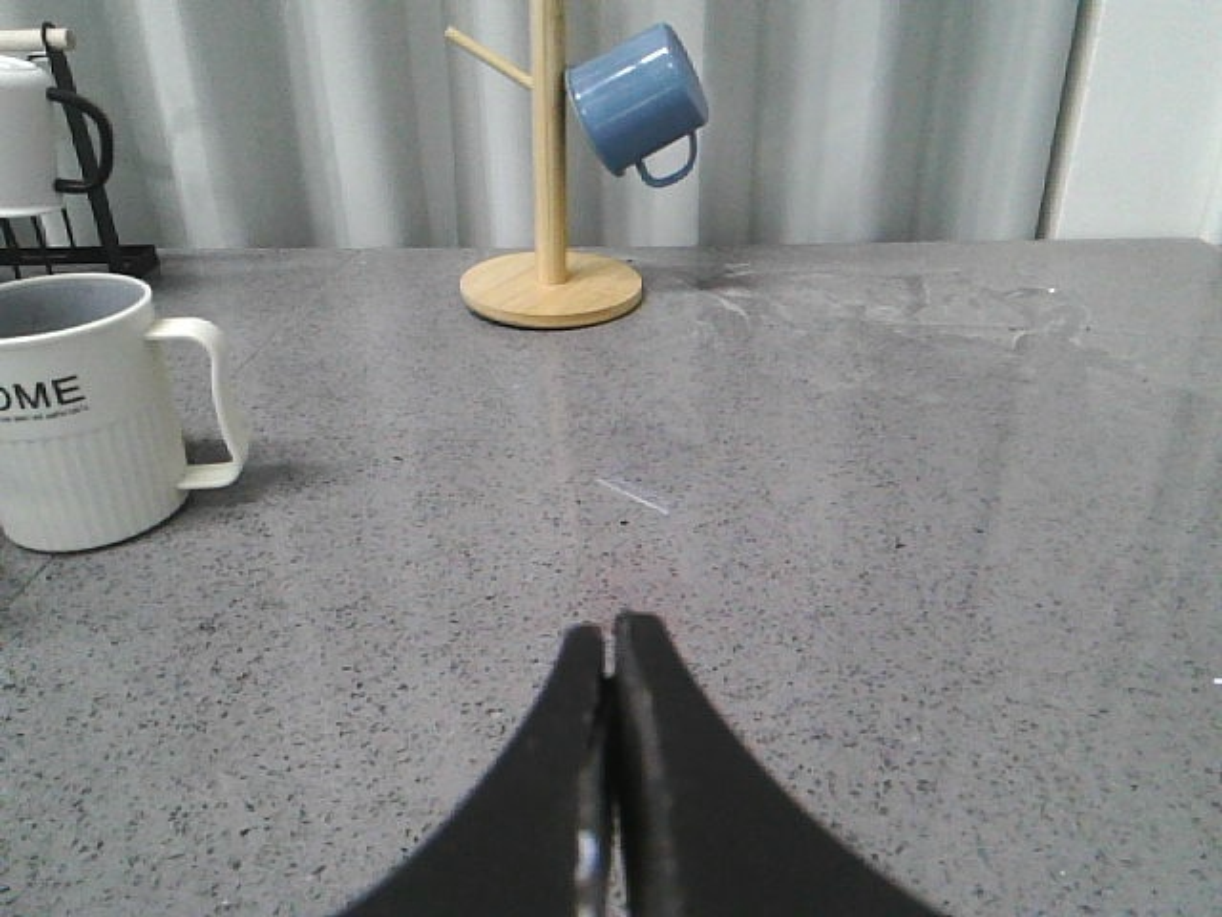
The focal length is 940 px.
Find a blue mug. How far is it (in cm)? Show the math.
Position in the image: (638, 96)
Opposite edges: (590, 141), (699, 86)
Size in the image = √((699 - 590)² + (141 - 86)²) = 122 px
Actual size ≈ 7.4 cm
Depth = focal length × actual size / size in the image = 940 × 7.4 / 122 = 57.0 cm
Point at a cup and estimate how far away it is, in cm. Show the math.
Position in the image: (96, 469)
Opposite edges: (125, 277), (125, 537)
Size in the image = 537 - 277 = 260 px
Actual size ≈ 11.0 cm
Depth = focal length × actual size / size in the image = 940 × 11.0 / 260 = 39.8 cm
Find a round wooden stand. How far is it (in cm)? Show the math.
Position in the image: (503, 291)
Opposite edges: (461, 289), (642, 289)
Size in the image = 642 - 461 = 181 px
Actual size ≈ 12.4 cm
Depth = focal length × actual size / size in the image = 940 × 12.4 / 181 = 64.4 cm
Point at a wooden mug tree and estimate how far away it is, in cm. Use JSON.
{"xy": [545, 287], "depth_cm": 64.6}
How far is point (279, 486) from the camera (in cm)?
44.0
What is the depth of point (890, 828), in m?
0.266
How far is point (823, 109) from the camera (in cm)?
75.6
